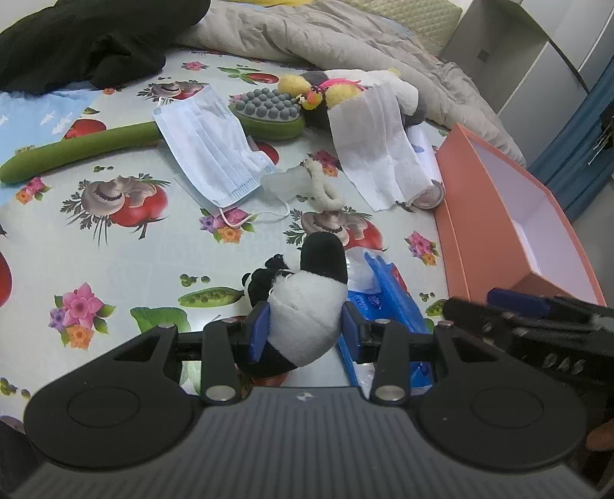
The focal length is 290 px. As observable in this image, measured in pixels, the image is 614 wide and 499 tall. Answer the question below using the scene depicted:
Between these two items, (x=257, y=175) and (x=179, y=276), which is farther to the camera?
(x=257, y=175)

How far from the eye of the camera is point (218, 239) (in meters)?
0.27

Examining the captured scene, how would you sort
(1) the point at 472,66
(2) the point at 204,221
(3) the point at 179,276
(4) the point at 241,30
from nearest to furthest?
(3) the point at 179,276 < (2) the point at 204,221 < (4) the point at 241,30 < (1) the point at 472,66

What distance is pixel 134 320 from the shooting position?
19.3 centimetres

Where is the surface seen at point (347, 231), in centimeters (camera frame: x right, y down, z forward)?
(4.8, -1.2, 33.8)

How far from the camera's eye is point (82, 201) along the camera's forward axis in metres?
0.23

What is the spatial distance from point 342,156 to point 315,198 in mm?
110

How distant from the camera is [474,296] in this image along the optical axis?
28.4 cm

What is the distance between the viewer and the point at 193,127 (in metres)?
0.32

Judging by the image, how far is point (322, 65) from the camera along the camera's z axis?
0.60m

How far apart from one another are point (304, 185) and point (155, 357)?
0.29 metres

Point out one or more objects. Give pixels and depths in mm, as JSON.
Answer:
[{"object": "panda plush", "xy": [307, 307], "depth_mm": 144}]

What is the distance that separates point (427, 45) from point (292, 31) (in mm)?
1626

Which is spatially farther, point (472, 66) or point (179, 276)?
point (472, 66)

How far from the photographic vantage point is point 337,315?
0.15m

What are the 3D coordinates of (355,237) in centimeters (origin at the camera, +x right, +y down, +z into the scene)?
(5.8, -0.5, 33.6)

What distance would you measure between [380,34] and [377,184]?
83.6 centimetres

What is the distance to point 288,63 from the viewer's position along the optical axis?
626 mm
